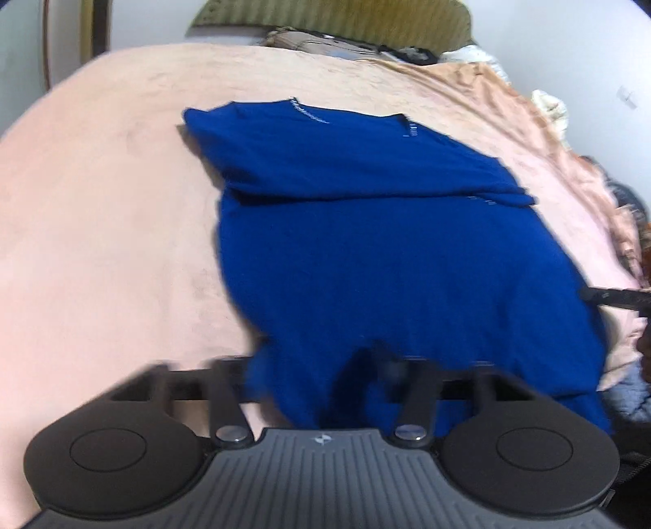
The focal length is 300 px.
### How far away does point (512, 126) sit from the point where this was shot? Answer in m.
0.688 m

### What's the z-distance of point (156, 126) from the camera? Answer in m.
0.272 m

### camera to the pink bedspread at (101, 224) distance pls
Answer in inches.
6.9 in

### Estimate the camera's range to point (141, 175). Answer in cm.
21.8 cm

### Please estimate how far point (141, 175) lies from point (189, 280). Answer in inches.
4.9 in

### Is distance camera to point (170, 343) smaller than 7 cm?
no

